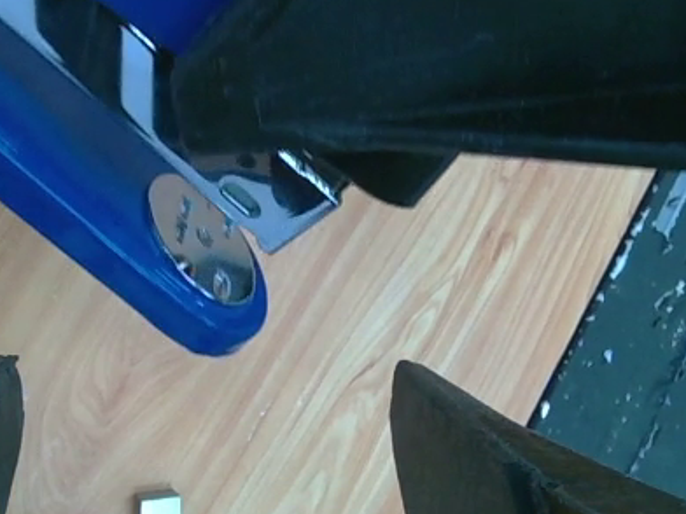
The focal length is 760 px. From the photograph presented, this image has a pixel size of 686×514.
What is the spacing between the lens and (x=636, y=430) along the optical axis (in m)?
0.38

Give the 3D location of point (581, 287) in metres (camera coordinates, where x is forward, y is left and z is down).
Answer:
(0.367, -0.106, 0.014)

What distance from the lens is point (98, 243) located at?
0.12 m

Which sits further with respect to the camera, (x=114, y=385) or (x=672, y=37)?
(x=114, y=385)

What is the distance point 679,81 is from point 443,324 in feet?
0.77

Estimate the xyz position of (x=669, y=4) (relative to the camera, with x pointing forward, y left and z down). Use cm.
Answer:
(9.0, -3.5, -2.7)

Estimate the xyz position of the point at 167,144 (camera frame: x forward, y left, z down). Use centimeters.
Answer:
(11.0, 2.6, -1.7)

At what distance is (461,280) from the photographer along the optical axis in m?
0.33

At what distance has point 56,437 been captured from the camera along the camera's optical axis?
0.24 meters

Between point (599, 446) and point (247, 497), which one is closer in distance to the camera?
point (247, 497)

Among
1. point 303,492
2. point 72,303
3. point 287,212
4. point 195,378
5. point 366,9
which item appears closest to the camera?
point 366,9

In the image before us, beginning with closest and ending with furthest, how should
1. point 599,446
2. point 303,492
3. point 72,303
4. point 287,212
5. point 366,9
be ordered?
point 366,9
point 287,212
point 72,303
point 303,492
point 599,446

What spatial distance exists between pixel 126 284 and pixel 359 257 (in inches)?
7.30

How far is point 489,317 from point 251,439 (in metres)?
0.12

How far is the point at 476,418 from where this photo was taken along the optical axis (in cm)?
11.7

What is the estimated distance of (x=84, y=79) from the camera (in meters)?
0.11

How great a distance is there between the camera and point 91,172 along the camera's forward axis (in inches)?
4.56

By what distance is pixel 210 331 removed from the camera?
0.424 ft

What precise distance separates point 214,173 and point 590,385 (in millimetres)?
298

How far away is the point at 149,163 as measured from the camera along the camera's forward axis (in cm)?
12.0

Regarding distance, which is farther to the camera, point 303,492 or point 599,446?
point 599,446

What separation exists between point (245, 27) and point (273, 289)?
193 millimetres
